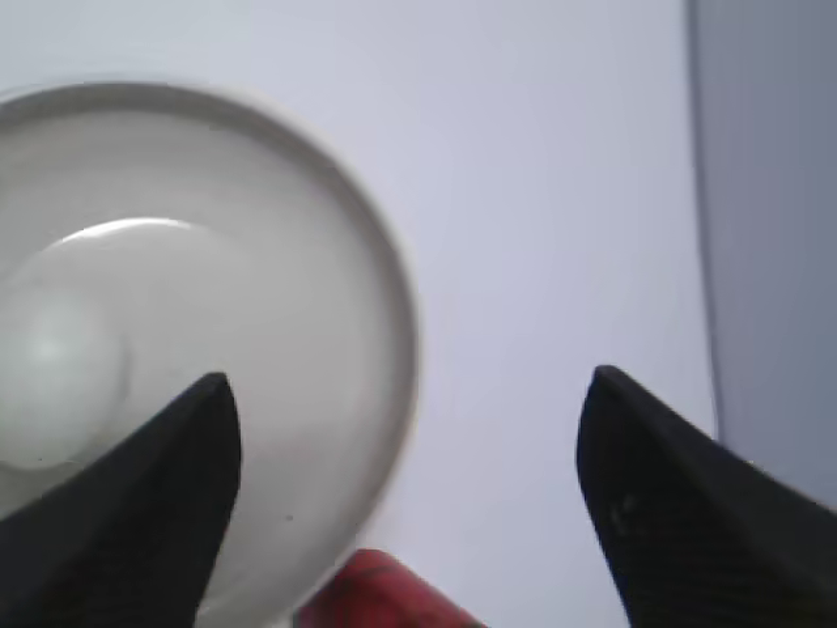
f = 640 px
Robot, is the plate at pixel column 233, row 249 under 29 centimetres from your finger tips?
yes
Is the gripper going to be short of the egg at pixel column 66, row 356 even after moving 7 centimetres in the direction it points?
yes
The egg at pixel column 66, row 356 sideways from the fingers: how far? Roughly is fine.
Looks like 5 inches left.
